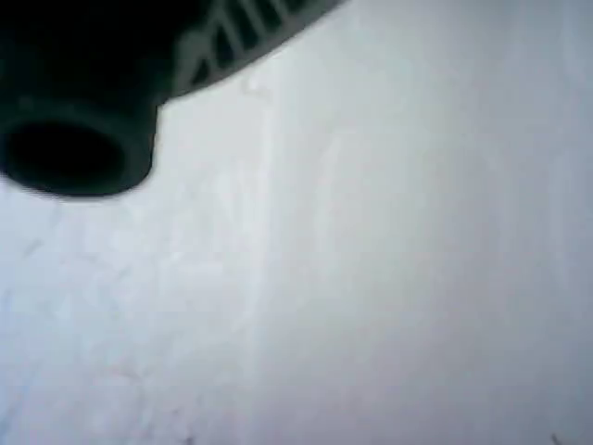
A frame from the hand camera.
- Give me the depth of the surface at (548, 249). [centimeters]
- 25.1 cm
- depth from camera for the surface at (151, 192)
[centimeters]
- 24.7 cm
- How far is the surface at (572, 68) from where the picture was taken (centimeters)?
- 23.7 cm
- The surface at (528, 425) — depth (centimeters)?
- 26.5 cm
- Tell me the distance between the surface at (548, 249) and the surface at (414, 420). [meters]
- 0.134 m
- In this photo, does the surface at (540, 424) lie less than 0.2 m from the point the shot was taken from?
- no
